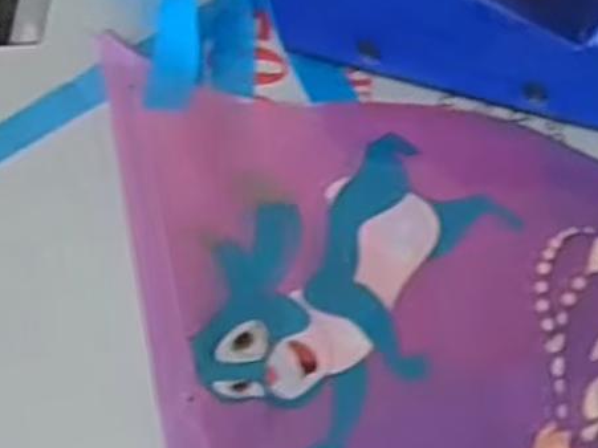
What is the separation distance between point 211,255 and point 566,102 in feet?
0.630

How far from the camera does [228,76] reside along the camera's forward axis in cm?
57.3

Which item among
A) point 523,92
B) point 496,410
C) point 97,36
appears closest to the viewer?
point 496,410

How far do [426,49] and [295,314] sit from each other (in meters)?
0.147

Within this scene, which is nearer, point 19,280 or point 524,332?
point 524,332

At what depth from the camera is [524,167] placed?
50.4 centimetres

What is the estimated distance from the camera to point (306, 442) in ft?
1.509

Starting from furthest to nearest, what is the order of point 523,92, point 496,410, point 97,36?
point 97,36 → point 523,92 → point 496,410

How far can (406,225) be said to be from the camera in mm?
505

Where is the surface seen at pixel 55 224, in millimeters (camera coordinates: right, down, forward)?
(-122, 0, 556)

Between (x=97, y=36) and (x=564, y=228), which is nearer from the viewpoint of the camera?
(x=564, y=228)

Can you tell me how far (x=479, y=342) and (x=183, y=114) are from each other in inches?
8.21

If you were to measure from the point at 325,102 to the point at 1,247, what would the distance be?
180 mm

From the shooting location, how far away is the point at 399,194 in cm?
51.5

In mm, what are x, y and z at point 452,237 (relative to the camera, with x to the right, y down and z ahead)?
(77, 7, 496)

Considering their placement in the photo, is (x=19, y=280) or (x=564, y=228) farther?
(x=19, y=280)

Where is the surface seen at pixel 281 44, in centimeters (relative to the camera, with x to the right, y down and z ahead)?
(-0.8, -10.1, 57.7)

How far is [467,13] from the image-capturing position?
46.9 centimetres

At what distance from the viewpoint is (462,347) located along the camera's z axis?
0.466 meters

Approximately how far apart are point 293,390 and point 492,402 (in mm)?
91

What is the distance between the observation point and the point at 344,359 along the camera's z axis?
0.476 metres

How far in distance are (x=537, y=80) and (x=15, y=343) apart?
28.7 cm

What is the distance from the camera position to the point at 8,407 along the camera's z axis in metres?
0.520
